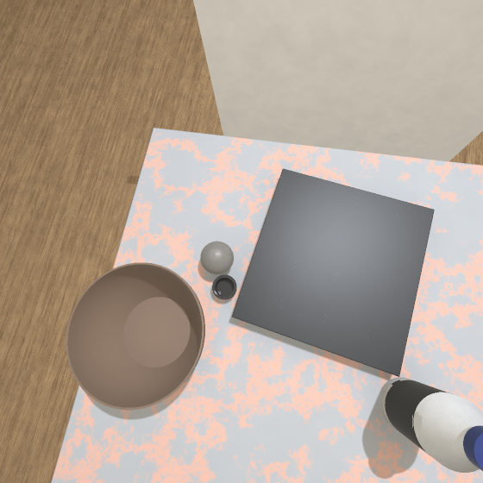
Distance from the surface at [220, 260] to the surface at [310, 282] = 118 millimeters
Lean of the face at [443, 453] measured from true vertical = 28°
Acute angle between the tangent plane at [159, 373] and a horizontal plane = 55°
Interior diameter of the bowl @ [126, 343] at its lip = 151 millimeters
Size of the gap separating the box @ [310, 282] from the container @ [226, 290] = 6 millimeters
